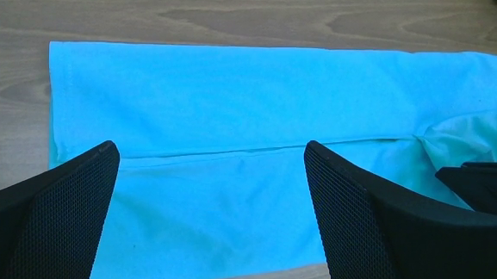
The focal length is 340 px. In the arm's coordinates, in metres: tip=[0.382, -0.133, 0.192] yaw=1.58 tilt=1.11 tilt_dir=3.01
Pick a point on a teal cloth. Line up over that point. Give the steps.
Teal cloth: at (210, 124)
Going straight down, the gripper lands at: (168, 165)
Gap right in the picture ≈ 0.038 m
Gap up in the picture ≈ 0.039 m
Picture right, in the arm's axes = (cos(yaw), sin(yaw)) = (cos(1.58), sin(1.58)) = (-0.009, 1.000)
Picture up, in the arm's axes = (-sin(yaw), cos(yaw)) = (-1.000, -0.009)
Move = gap right × picture right + gap up × picture up = 0.038 × (-0.009, 1.000) + 0.039 × (-1.000, -0.009) = (-0.039, 0.038) m
Goal = tip + move = (0.382, -0.133) + (-0.039, 0.038) = (0.343, -0.095) m
Distance to move = √((-0.039)² + 0.038²) = 0.054 m
Lined up before the move (within 0.02 m)? 0.054 ≥ 0.02, so no
